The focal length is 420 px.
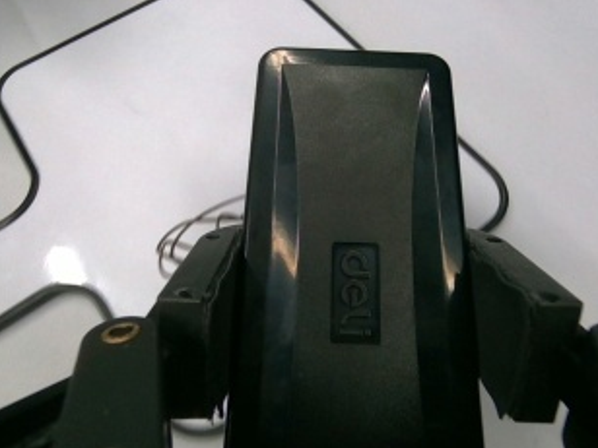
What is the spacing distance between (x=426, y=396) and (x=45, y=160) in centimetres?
19.4

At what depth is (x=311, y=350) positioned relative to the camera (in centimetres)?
7.3

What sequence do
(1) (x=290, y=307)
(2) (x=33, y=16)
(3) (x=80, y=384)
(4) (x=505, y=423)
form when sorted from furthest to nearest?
1. (2) (x=33, y=16)
2. (4) (x=505, y=423)
3. (1) (x=290, y=307)
4. (3) (x=80, y=384)

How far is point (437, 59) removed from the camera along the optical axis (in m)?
0.091

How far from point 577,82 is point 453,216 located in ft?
0.561

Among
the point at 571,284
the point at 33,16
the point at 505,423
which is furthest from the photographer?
the point at 33,16

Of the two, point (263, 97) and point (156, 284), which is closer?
point (263, 97)

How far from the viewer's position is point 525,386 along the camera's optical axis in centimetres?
6.4

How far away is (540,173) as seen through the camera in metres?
0.180

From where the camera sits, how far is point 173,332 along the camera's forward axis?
6.4 centimetres

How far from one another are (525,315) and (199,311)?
0.160 feet

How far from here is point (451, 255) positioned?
7.9 cm

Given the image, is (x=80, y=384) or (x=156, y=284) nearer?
(x=80, y=384)

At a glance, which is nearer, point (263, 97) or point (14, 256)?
point (263, 97)

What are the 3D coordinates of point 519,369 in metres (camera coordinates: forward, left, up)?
(0.064, -0.034, -0.022)

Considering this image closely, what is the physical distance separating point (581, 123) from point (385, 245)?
0.166 metres

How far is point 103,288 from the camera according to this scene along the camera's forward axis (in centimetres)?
16.7

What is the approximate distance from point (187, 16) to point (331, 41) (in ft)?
0.260

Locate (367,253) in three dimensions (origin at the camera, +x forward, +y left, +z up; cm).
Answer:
(7.8, -1.3, -0.5)

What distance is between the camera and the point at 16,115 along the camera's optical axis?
205mm

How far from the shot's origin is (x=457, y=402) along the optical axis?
0.228 feet

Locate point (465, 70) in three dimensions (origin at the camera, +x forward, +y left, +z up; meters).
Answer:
(0.205, -0.081, 0.075)

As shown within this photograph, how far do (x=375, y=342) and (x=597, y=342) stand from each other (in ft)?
0.107
